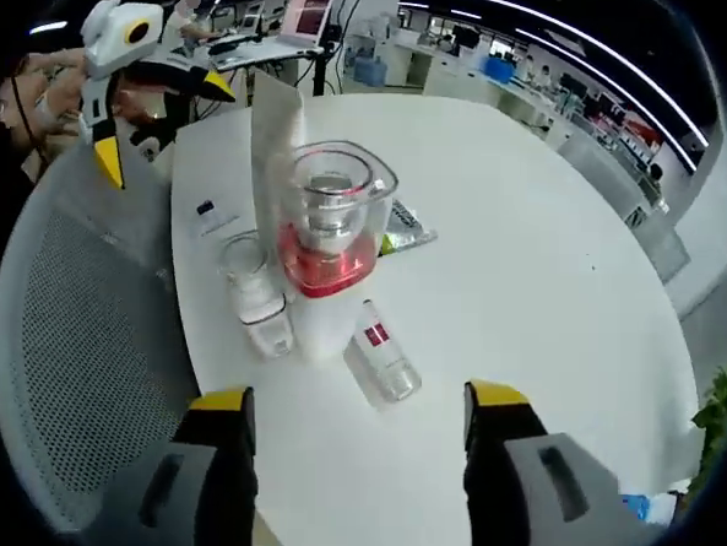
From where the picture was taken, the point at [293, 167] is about 0.082 metres away.
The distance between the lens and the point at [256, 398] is 0.175 metres.
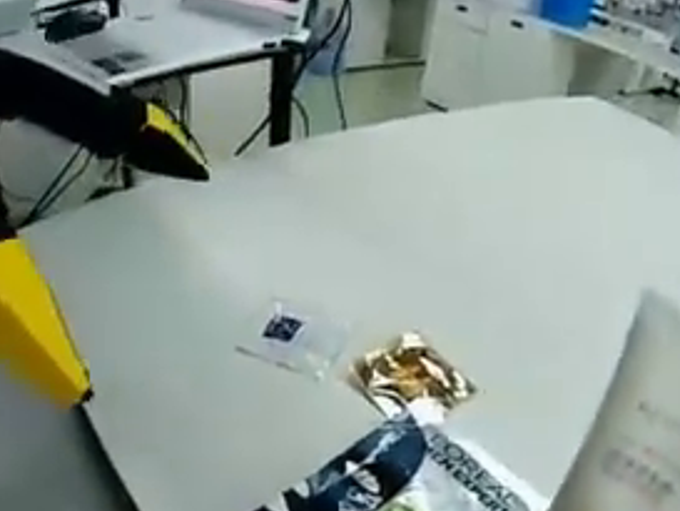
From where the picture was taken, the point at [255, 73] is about 2.154 metres away.
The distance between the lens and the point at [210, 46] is 0.561 metres.
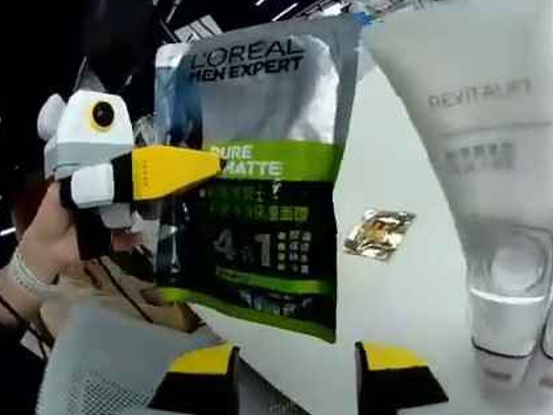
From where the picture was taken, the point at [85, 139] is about 0.170 metres away.
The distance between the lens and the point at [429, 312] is 0.171 metres.
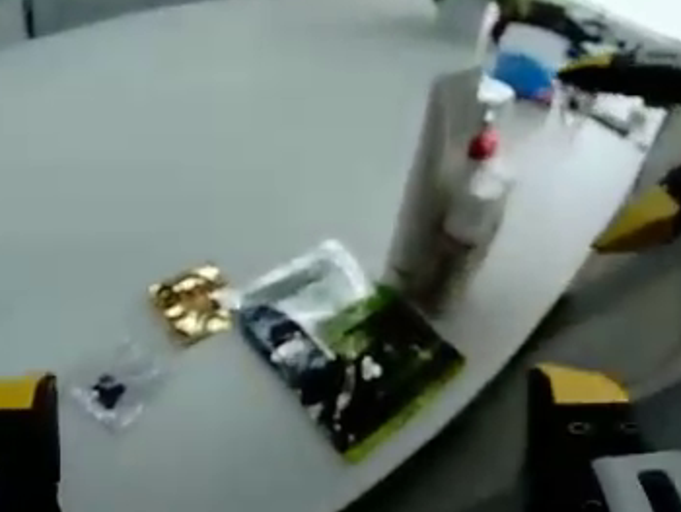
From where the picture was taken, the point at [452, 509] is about 0.221 metres away.
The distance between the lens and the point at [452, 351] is 0.301 metres.
